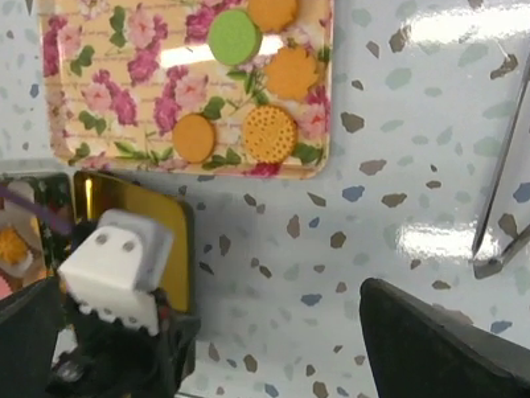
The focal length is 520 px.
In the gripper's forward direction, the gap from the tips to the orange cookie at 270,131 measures 25.1 cm.
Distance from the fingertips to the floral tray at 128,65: 38.7 cm.
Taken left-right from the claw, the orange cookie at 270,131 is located 4.7 cm to the right.
